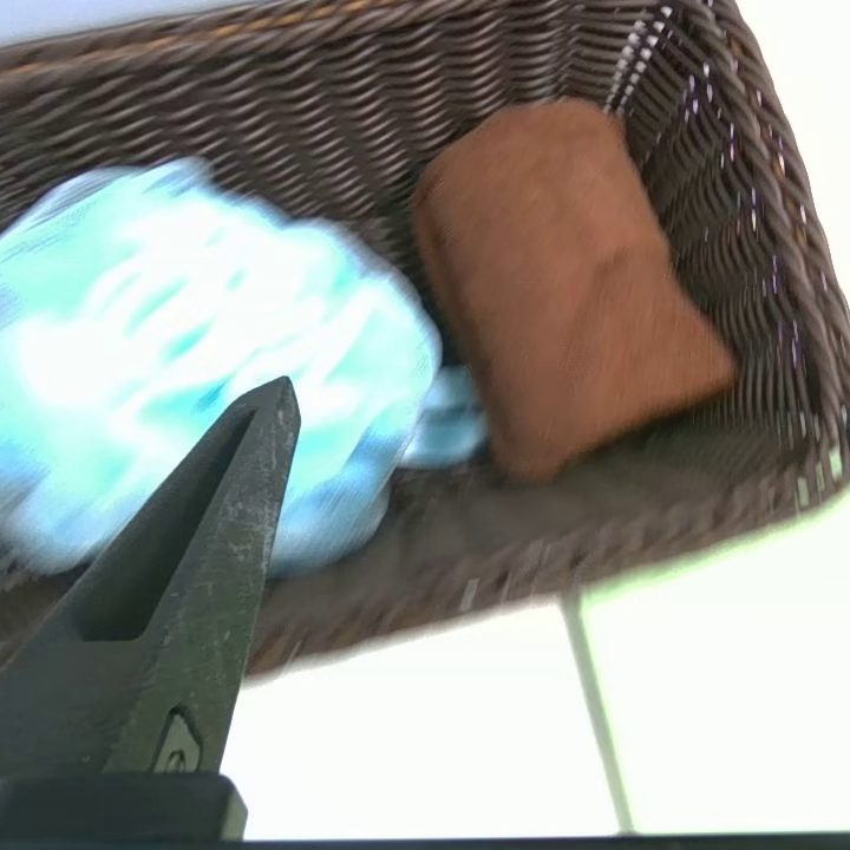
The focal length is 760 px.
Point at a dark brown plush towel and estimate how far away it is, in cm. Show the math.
Location: (595, 352)
Edge pixels: (479, 128), (625, 432)
Span in the image = sqrt((625 - 479)^2 + (432 - 128)^2) = 337 px
True span: about 13.1 cm
Distance = focal length * true span / span in the image = 760 * 13.1 / 337 = 29.5 cm
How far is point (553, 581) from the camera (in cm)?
21.8
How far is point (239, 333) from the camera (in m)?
0.207
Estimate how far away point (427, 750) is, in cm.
30.4
